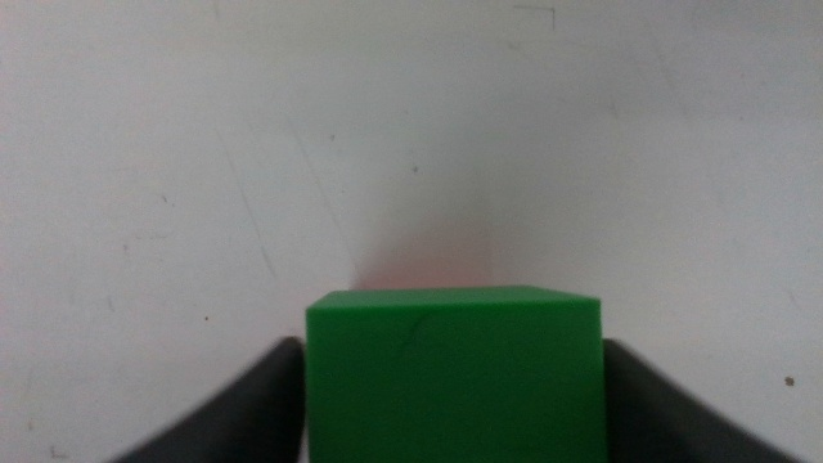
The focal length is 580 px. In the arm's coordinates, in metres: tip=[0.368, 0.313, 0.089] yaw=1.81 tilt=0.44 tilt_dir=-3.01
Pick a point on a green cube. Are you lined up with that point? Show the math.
Green cube: at (453, 374)
Going straight down, the gripper lands at: (444, 385)
Offset right in the image ≈ -0.001 m
Offset up in the image ≈ 0.005 m
Image right, in the arm's axes = (cos(yaw), sin(yaw)) = (cos(1.81), sin(1.81)) = (-0.237, 0.972)
Image up, in the arm's axes = (-sin(yaw), cos(yaw)) = (-0.972, -0.237)
Move = offset right * image right + offset up * image up = -0.001 * (-0.237, 0.972) + 0.005 * (-0.972, -0.237) = (-0.005, -0.002) m
New position = tip + move = (0.368, 0.313) + (-0.005, -0.002) = (0.363, 0.311) m
Distance to move = sqrt((-0.005)^2 + (-0.002)^2) = 0.005 m
Lined up (within 0.02 m)? 0.005 < 0.02, so yes
